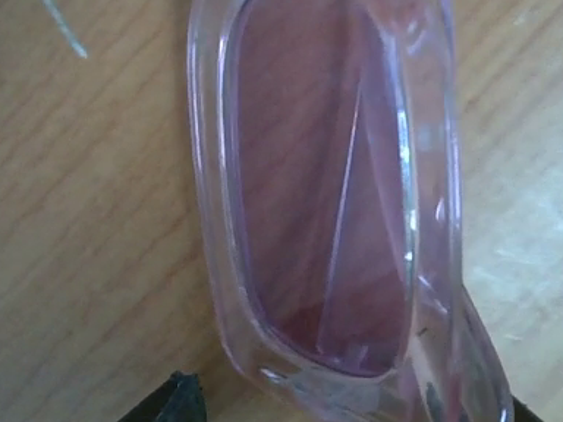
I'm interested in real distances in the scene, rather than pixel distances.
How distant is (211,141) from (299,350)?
0.127 ft

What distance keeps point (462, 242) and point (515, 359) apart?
25 millimetres

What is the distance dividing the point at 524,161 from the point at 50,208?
0.077 metres

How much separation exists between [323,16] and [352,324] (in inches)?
2.00

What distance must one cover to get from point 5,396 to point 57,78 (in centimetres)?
5.5

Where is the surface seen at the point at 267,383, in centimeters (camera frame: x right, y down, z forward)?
(-0.2, 3.0, 10.0)

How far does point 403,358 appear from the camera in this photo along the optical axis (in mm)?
99

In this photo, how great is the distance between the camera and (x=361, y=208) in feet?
0.307

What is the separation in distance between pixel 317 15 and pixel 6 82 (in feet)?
0.160

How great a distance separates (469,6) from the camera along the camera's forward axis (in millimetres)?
87

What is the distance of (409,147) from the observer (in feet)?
0.298

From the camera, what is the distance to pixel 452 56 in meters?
0.089

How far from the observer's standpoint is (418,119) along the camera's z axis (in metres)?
0.090

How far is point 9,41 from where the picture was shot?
0.291 feet

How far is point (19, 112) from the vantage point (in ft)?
0.298

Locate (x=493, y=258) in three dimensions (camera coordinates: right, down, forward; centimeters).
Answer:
(3.6, 0.8, 9.6)

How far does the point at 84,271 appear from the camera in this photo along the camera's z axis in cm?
9.6

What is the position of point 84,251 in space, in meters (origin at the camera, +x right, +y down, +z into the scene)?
(-0.032, 0.007, 0.096)
